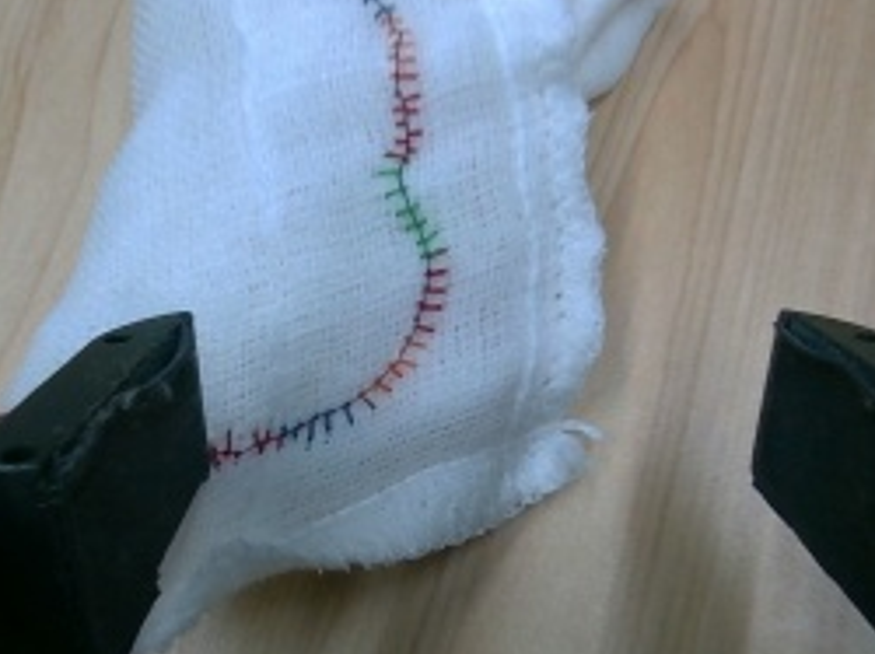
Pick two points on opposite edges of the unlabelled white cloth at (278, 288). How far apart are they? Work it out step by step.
Physical size ≈ 7.7 cm
Edges: (81, 257), (599, 340)
Size in pixels = √((599 − 81)² + (340 − 257)²) = 525 px
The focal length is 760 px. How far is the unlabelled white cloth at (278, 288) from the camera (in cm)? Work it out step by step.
Distance from the camera = focal length × physical size / size in pixels = 760 × 7.7 / 525 = 11.1 cm
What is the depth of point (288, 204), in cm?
10.6
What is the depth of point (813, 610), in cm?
11.0
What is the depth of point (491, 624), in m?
0.113
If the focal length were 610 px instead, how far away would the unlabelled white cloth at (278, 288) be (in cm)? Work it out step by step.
Distance from the camera = focal length × physical size / size in pixels = 610 × 7.7 / 525 = 8.9 cm
